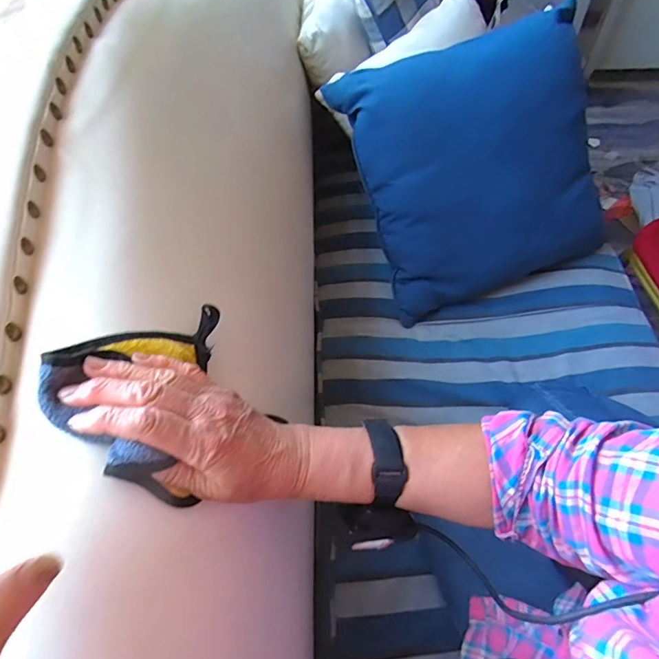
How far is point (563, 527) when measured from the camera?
1.023ft

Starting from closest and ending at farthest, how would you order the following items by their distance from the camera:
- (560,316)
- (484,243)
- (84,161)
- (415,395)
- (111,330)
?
1. (111,330)
2. (84,161)
3. (415,395)
4. (560,316)
5. (484,243)

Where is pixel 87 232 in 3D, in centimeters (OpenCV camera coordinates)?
(-19.4, -7.7, 36.7)

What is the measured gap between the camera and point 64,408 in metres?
0.298

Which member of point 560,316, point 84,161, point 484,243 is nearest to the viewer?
point 84,161

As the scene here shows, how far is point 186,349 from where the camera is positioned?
367 mm

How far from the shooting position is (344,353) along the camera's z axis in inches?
33.36

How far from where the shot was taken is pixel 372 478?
35.6cm

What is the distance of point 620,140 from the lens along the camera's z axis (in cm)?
200.1

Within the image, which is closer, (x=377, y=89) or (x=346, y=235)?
(x=377, y=89)

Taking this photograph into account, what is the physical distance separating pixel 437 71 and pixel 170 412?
2.638 ft

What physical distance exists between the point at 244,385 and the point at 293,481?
1.516 ft

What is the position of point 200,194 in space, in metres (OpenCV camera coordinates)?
(-0.207, -0.216, 0.737)

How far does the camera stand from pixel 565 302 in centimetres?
89.6

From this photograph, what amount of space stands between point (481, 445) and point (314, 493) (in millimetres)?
140

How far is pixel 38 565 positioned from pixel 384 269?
0.818 metres

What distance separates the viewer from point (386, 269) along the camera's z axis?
944 mm

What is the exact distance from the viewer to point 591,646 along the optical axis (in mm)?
224

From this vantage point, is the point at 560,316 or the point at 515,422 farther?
the point at 560,316

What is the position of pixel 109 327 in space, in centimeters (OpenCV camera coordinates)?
(-16.6, -0.1, 34.3)

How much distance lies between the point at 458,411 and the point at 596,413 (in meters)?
0.209

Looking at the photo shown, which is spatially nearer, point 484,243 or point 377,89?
point 377,89

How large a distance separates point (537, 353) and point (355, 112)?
554 mm
